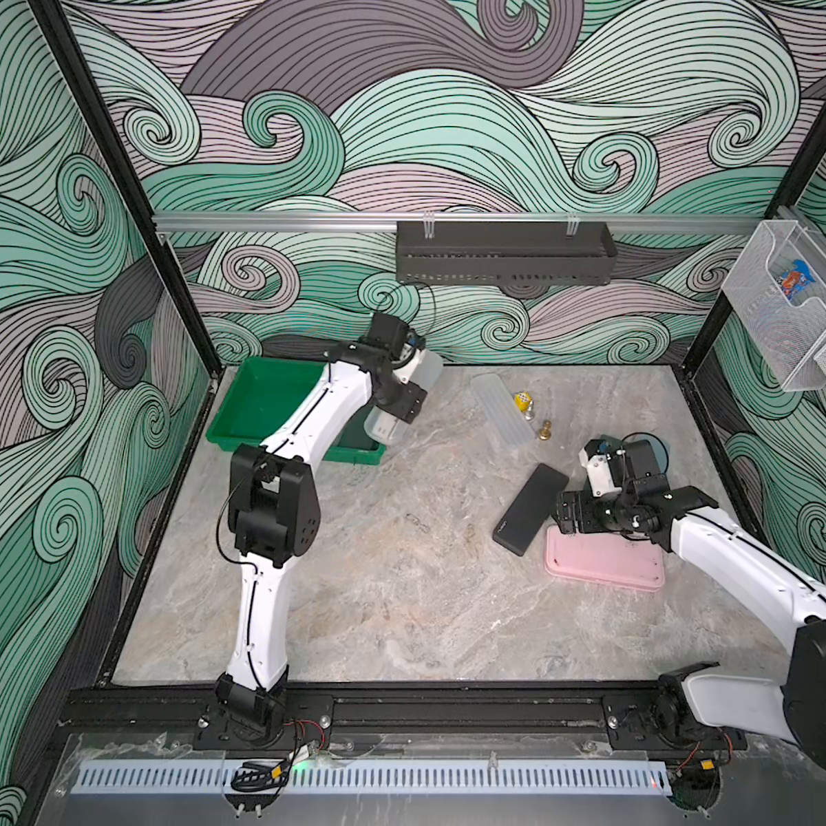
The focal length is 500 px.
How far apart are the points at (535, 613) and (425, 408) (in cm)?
50.2
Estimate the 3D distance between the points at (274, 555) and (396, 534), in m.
0.397
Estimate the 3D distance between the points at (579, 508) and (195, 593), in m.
0.672
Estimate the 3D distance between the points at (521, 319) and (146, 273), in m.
0.804
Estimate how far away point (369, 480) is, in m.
1.031
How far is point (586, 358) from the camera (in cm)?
126.8
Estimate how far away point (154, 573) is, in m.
0.905
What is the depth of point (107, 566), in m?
0.868
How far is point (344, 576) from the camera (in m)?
0.902
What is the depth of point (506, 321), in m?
1.190
